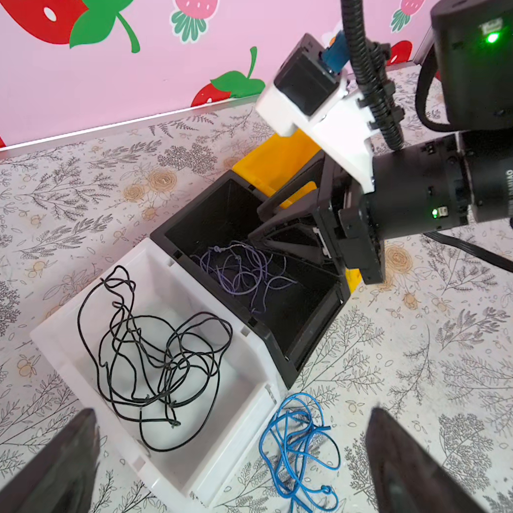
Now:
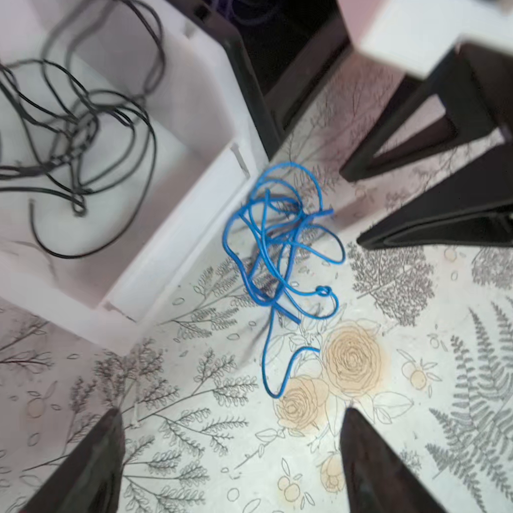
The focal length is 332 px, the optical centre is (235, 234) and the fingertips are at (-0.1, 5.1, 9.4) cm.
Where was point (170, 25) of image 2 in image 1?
[236, 329]
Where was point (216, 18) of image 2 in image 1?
[259, 324]
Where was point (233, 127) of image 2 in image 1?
[266, 376]
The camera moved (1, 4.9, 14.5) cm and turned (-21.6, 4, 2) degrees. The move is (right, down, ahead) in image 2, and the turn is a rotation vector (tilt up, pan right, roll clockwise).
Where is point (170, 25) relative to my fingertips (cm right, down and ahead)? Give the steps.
Same point in image 1: (236, 329)
Lens distortion: small, but non-square pixels can throw off triangulation
Depth by eye ≈ 13.8 cm
Right of the camera ≈ -2.7 cm
Down from the camera ≈ -8.2 cm
Offset = (right, down, depth) − fingertips = (-2.7, -8.2, 13.8) − (-0.1, 5.1, 9.4) = (-2.6, -13.3, 4.4) cm
Would closing now pinch that exact spot? no
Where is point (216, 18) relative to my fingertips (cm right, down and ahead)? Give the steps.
Same point in image 1: (259, 324)
Lens distortion: small, but non-square pixels can throw off triangulation
Depth by eye ≈ 14.2 cm
Right of the camera ≈ -0.8 cm
Down from the camera ≈ -8.7 cm
Offset = (right, down, depth) − fingertips = (-0.8, -8.7, 14.2) − (-0.1, 5.1, 9.4) = (-0.7, -13.8, 4.8) cm
Would closing now pinch that exact spot? no
